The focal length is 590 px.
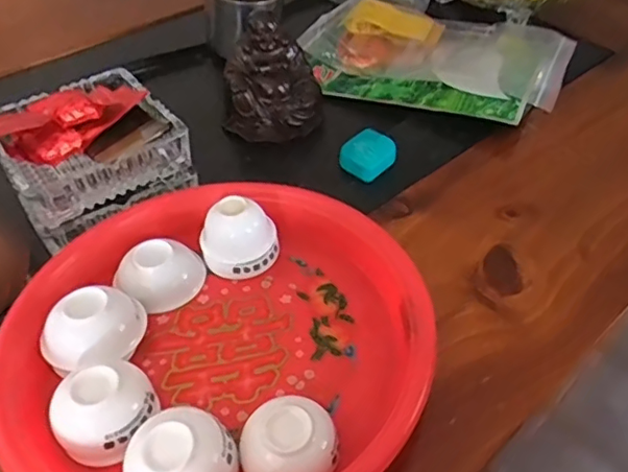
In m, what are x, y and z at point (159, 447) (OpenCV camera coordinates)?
(-0.075, 0.103, 0.298)

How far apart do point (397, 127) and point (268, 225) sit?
0.187 meters

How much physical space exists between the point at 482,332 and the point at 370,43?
1.223ft

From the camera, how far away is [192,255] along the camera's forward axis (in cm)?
42.7

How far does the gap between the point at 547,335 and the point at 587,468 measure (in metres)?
0.783

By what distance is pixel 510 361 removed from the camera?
0.373 m

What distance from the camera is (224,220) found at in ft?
1.350

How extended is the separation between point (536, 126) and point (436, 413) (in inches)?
11.71

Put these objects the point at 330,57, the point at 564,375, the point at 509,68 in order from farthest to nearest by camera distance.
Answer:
1. the point at 330,57
2. the point at 509,68
3. the point at 564,375

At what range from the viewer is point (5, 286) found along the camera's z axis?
42.4 centimetres

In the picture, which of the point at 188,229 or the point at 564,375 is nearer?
the point at 564,375

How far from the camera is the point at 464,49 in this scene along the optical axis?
0.620 meters

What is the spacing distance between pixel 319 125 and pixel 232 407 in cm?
29.3

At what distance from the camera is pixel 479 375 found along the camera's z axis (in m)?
0.368

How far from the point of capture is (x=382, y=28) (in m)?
0.642

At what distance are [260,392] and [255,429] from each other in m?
0.039

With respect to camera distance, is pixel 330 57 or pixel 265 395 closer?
pixel 265 395

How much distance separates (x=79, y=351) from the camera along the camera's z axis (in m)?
0.364

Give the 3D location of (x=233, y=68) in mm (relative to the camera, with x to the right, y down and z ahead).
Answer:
(-74, -153, 547)

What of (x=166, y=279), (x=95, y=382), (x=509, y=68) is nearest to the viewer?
(x=95, y=382)

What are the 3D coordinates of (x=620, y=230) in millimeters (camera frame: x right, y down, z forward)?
(242, -4, 455)

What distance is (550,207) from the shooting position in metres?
0.476

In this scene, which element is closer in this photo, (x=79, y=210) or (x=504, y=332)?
(x=504, y=332)
